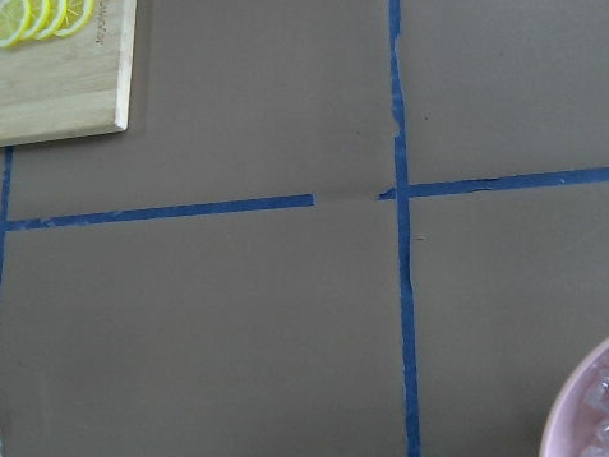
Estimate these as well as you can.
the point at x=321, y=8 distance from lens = 51.2cm.
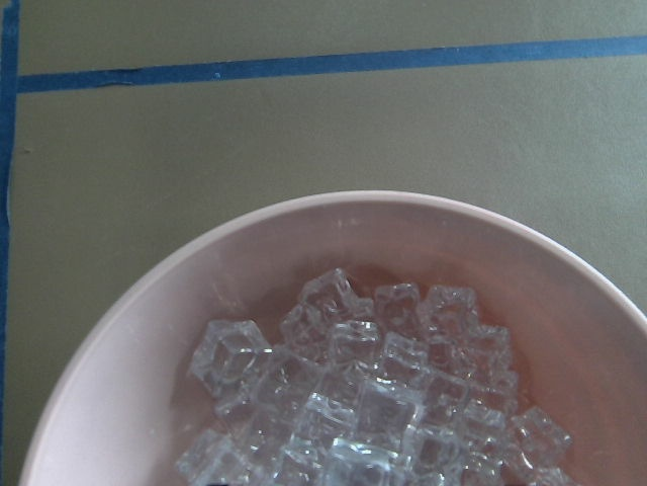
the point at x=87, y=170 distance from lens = 24.6cm.
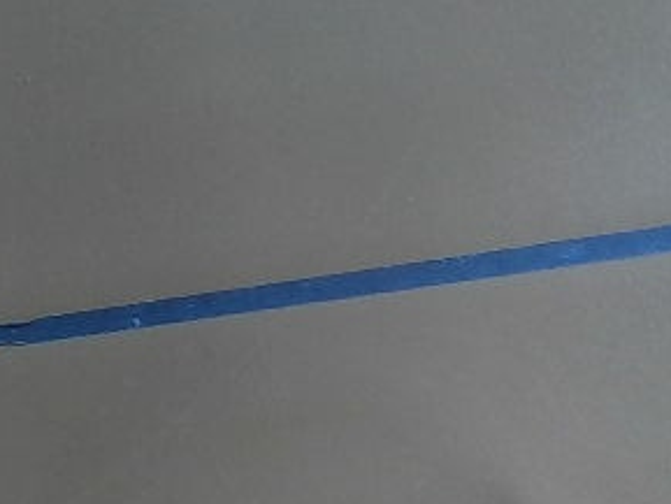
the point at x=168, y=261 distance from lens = 42.3cm.
